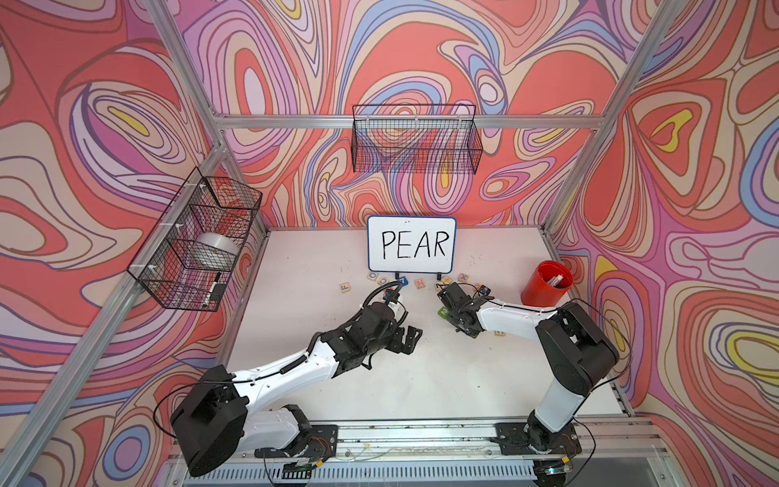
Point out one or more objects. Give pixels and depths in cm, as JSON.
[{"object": "whiteboard with PEAR text", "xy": [405, 244], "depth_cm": 102.4}]
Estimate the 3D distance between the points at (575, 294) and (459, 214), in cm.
51.9
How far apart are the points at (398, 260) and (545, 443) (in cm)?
64.0
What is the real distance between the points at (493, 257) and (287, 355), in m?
0.852
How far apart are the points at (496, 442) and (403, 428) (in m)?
0.233
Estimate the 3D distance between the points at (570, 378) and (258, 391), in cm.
49.4
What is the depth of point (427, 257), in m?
1.037
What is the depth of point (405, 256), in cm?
104.0
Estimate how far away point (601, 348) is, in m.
0.497
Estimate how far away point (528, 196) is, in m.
1.163
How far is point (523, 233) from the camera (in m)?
1.253
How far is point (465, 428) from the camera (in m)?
0.780
